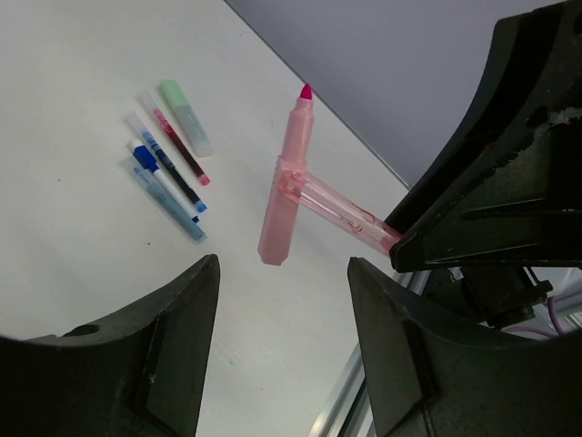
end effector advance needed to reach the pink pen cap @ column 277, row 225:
14mm
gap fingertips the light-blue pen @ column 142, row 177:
278mm
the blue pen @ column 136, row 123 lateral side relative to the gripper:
Left
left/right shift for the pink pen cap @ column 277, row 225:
Left: 4mm
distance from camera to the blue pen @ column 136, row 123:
398mm
